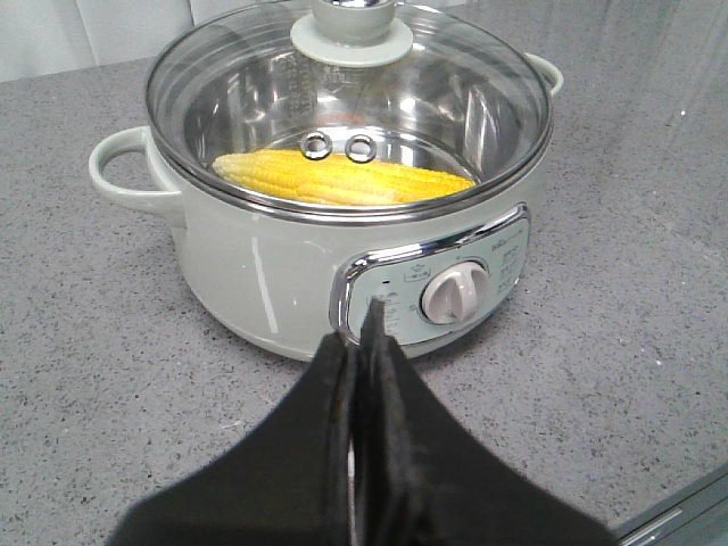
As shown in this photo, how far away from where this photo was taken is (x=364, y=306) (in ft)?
0.920

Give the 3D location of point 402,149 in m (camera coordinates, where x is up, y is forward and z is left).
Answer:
(0.075, 0.423, -0.028)

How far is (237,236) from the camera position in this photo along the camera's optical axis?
276 millimetres

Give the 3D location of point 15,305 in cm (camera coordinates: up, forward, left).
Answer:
(-4.0, 38.8, 24.1)

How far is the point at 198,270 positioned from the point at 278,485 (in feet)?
0.897

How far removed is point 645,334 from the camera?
0.376 m

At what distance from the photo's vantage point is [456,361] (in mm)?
359

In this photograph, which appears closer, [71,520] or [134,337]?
[71,520]

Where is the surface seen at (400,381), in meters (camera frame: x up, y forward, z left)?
(-0.023, 0.097, -0.006)

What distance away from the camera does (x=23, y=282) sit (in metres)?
0.404

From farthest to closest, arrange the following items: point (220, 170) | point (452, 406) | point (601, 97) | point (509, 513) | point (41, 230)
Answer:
point (601, 97)
point (41, 230)
point (220, 170)
point (452, 406)
point (509, 513)

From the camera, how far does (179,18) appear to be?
2.120ft

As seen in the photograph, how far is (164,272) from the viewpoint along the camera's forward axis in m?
0.413

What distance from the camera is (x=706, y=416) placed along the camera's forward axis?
0.333 metres

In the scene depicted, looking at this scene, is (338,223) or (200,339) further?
(200,339)

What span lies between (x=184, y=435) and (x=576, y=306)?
0.884 ft

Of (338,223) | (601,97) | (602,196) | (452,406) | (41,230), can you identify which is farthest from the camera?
(601,97)

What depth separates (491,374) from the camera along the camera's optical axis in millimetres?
352

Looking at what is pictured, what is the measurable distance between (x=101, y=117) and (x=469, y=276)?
0.448 m

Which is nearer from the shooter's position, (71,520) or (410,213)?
(410,213)

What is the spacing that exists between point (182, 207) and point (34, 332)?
165mm

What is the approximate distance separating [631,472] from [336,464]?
29.4cm

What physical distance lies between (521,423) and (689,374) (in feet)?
0.388
